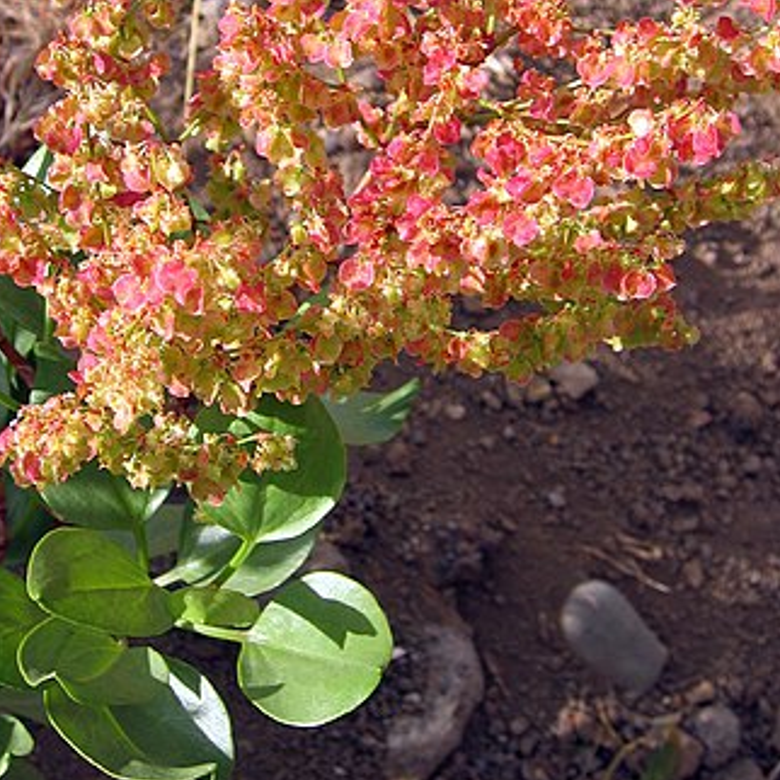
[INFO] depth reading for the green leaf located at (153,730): 60.1 centimeters
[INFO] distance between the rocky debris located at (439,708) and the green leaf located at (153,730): 17.5 centimeters
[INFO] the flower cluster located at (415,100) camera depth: 55.8 centimeters
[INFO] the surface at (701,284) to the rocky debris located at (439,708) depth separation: 12.6 centimeters
